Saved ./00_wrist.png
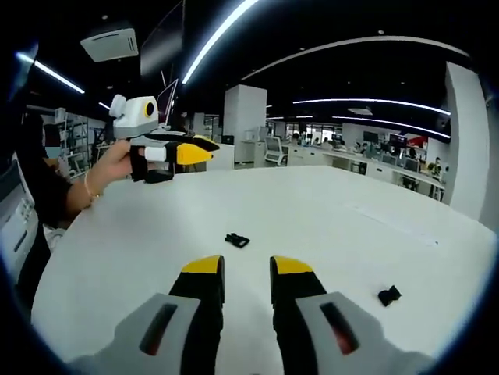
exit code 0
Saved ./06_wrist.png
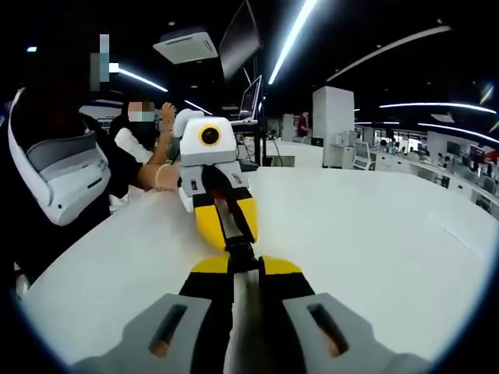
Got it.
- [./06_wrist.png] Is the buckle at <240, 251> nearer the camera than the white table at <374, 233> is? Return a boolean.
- true
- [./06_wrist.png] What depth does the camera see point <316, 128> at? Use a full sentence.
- Along the camera's viewing axis, point <316, 128> is 4.842 metres out.
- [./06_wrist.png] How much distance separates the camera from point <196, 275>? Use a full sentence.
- The distance between the lens and point <196, 275> is 0.079 metres.
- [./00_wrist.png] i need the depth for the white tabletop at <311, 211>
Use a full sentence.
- The depth of the white tabletop at <311, 211> is 0.319 metres.
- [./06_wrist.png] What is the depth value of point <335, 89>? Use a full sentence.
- The depth of point <335, 89> is 3.959 metres.
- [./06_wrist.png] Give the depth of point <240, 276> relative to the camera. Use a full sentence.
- The z-distance from the camera to point <240, 276> is 0.125 metres.
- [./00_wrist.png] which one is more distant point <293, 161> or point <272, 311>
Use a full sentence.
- Comparing point <272, 311> and point <293, 161>, the more distant object is point <293, 161>.
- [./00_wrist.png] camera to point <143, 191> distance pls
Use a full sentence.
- Point <143, 191> appears at a camera distance of 0.380 metres.
